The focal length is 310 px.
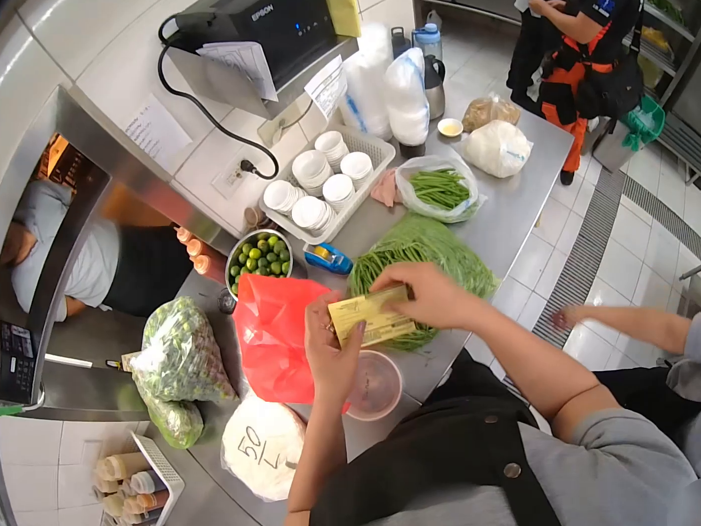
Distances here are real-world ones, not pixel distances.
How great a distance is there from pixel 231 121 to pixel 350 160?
30.9 centimetres

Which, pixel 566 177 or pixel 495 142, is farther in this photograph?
pixel 566 177

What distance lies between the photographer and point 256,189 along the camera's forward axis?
0.74m

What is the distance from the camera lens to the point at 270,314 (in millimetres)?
509

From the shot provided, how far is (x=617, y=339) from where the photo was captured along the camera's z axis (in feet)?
3.76

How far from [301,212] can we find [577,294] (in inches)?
60.70

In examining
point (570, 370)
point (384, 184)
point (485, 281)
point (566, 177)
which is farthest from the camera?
point (566, 177)

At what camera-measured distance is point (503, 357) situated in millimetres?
346

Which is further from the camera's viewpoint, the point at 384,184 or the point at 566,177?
the point at 566,177

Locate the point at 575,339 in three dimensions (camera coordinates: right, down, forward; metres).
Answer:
(1.180, 0.403, 1.272)

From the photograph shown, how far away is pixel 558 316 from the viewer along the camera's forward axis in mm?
681

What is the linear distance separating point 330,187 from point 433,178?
9.66 inches

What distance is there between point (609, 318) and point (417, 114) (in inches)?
24.44

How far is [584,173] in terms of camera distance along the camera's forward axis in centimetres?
157.6

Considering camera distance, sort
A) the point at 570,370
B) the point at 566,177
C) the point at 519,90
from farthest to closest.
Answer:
the point at 519,90 > the point at 566,177 > the point at 570,370

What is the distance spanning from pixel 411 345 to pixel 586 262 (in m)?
1.50

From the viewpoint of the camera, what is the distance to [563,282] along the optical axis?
4.639 ft

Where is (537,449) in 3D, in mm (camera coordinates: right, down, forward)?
(163, 169, 200)

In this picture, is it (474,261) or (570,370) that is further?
(474,261)

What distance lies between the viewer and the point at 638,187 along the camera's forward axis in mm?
1442

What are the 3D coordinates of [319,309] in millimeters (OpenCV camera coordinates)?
(-42, 62, 409)

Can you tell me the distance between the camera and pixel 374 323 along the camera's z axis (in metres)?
0.43

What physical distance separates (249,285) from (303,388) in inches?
8.19
